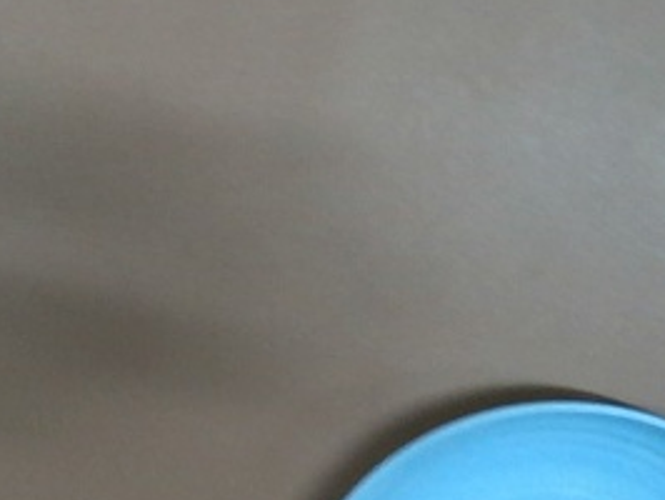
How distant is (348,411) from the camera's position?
0.375m

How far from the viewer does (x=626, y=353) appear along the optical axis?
37.3 centimetres

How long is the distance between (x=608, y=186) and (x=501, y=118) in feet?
0.152

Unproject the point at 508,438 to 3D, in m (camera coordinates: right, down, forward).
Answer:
(0.064, 0.070, 0.366)

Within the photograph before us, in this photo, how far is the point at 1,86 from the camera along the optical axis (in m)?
0.362

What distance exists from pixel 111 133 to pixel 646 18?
0.199m

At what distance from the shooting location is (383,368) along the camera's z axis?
0.374 metres

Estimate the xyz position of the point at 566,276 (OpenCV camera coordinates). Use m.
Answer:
(0.085, 0.010, 0.370)

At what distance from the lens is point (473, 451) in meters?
0.368

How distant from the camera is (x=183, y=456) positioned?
1.237 feet

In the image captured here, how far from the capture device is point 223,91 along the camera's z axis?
1.189 ft

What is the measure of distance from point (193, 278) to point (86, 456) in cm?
8.4

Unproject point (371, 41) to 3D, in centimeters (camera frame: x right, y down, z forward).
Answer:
(1.3, -7.7, 36.1)

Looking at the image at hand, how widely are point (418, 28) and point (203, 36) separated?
7.9 centimetres

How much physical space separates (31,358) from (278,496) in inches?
4.40

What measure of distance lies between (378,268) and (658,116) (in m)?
0.114

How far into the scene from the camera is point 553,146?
1.199 feet

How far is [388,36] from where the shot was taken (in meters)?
0.361
